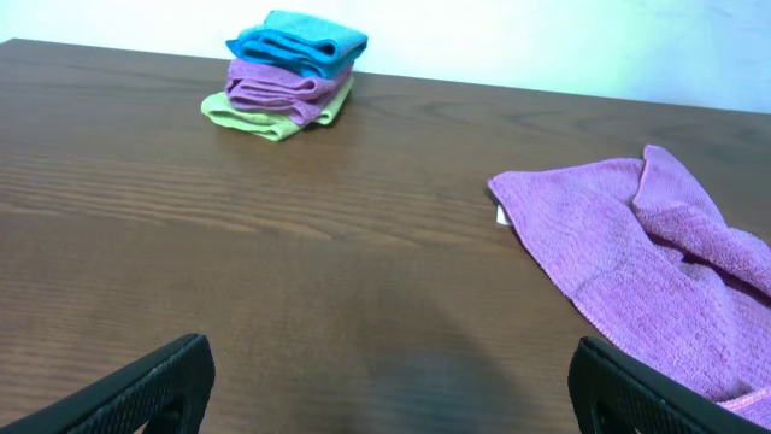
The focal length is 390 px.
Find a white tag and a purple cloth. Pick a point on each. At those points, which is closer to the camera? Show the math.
White tag: at (501, 218), depth ~ 36.4 cm
Purple cloth: at (263, 88), depth ~ 41.0 cm
Compare the depths: 36.4 < 41.0
Closer: white tag
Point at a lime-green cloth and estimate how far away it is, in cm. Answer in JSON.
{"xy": [271, 125], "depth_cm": 42.1}
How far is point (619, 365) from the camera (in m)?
0.077
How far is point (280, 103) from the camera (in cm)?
41.2
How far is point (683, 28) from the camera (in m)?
0.555
